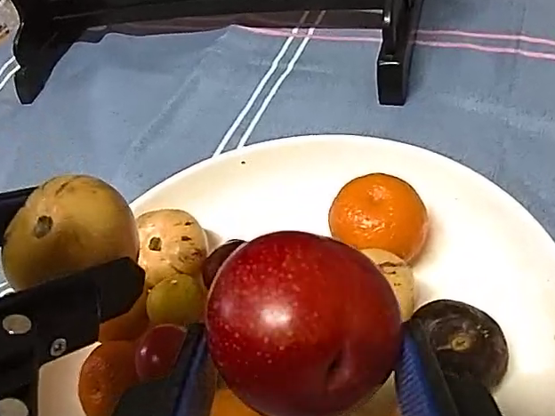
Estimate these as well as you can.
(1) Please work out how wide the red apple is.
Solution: 1.6in
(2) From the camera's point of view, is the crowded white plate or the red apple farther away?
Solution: The crowded white plate
